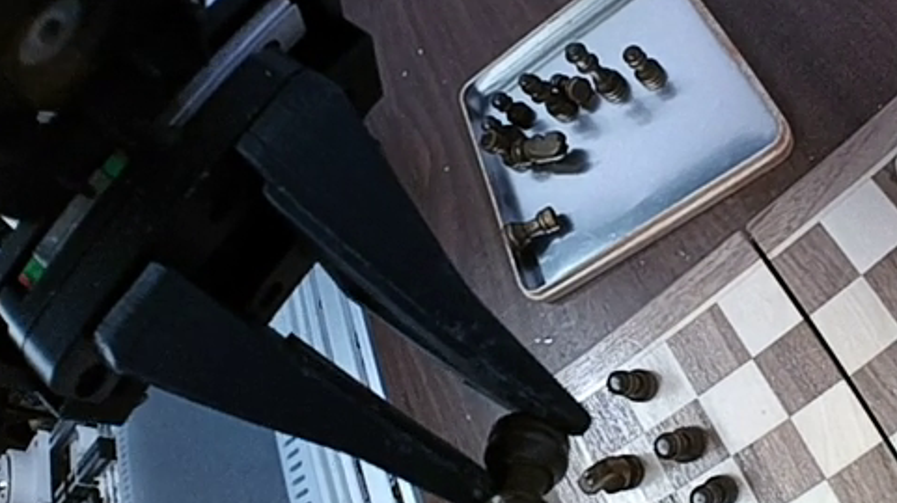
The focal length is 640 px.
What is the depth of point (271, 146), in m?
0.097
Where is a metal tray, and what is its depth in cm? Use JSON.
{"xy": [664, 153], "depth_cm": 33.5}
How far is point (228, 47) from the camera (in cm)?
10.7
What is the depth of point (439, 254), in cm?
10.5
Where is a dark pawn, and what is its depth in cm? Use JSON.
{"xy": [715, 494], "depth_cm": 23.1}
